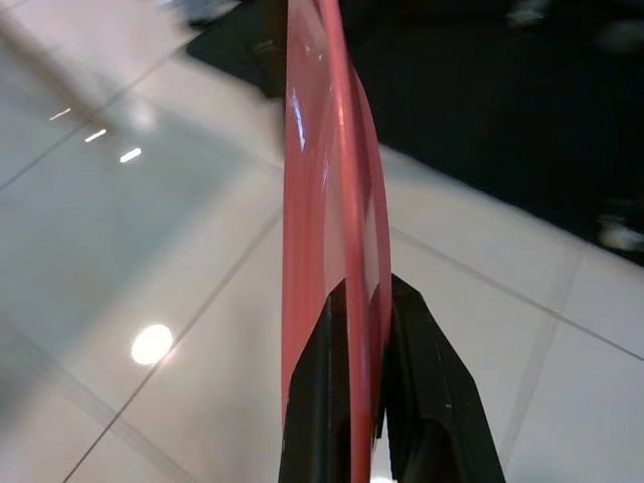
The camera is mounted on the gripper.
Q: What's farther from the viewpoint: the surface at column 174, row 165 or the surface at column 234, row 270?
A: surface at column 174, row 165
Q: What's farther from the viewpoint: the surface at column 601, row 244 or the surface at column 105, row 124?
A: surface at column 105, row 124
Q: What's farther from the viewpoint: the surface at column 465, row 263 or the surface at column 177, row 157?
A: surface at column 177, row 157
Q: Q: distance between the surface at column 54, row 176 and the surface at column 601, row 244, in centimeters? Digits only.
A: 121.3
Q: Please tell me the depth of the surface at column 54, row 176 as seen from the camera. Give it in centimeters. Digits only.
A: 94.4
